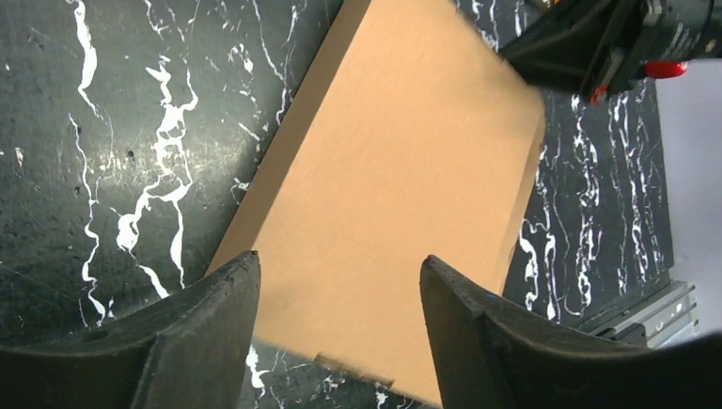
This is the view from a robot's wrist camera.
### For this photo, is the spot at pixel 377,322 or the spot at pixel 201,333 closer to the camera?
The spot at pixel 201,333.

### What's the distance from my viewpoint to the paper box seen at 397,171 (inches)? Roughly is fine.
10 in.

### Is the spot at pixel 504,86 nearer the camera than the spot at pixel 645,111, or is it the reverse?
The spot at pixel 504,86.

### If you measured straight from the paper box seen at 397,171 to the spot at pixel 532,144 with a ruler, what would you get (inches)? Roughly is fine.
6 in.

